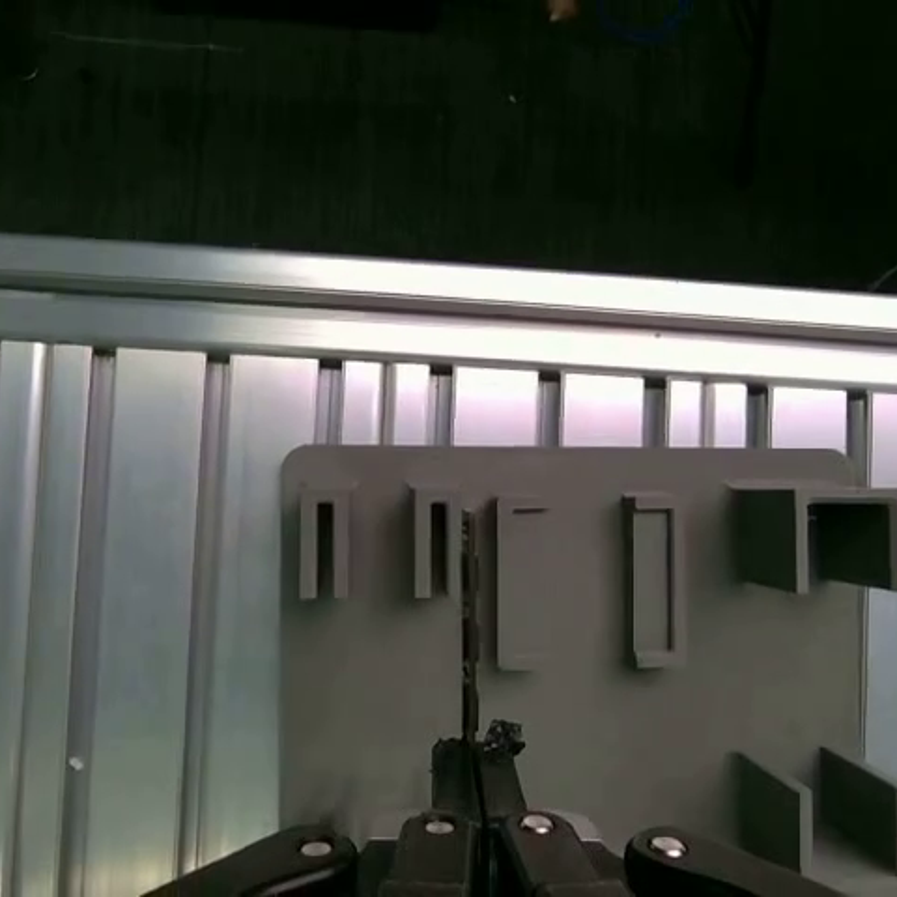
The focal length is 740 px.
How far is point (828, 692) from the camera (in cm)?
26.6
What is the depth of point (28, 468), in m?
0.25
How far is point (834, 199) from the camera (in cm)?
111.3
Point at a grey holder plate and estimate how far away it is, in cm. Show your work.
Pixel: (671, 598)
Opposite edges: (283, 668), (862, 672)
Size in the image = sqrt((862 - 283)**2 + (672 - 668)**2) = 579 px
Physical size ~ 20.9 cm
Depth = focal length * physical size / size in the image = 740 * 20.9 / 579 = 26.7 cm
